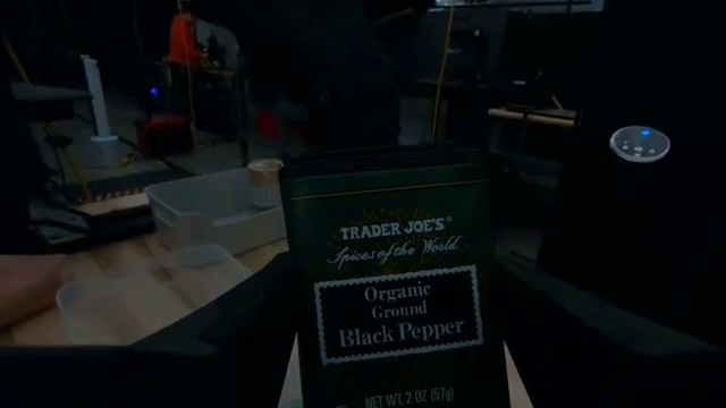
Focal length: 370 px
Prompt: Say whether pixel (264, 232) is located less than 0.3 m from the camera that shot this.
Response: no

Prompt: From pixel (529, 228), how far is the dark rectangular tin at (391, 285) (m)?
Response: 2.596 m

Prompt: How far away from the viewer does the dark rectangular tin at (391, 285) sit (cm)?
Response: 8.8 cm

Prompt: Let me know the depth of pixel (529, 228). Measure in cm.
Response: 244.7 cm

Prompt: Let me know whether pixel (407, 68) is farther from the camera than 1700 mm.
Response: yes

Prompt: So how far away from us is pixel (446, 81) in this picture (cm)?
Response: 275.1 cm

